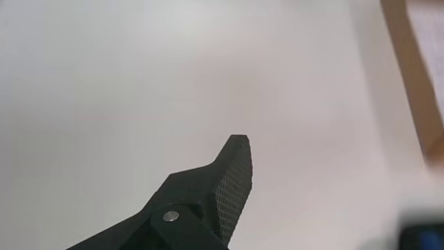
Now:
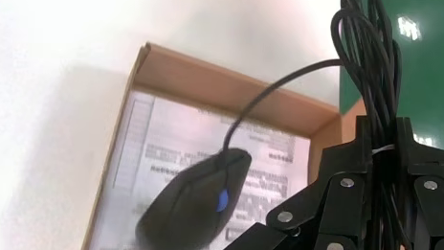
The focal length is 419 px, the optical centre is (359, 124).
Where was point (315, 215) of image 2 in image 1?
on the gripper
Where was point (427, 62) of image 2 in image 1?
out of view
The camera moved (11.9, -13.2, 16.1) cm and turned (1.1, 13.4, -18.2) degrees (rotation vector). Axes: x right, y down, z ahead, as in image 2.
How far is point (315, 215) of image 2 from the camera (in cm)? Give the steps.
Same point in image 1: it moves with the camera, so can't triangulate
Depth by eye ≈ 10.6 cm
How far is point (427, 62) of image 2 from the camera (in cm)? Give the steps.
Same point in image 1: out of view, so can't triangulate
Depth by eye ≈ 197.5 cm
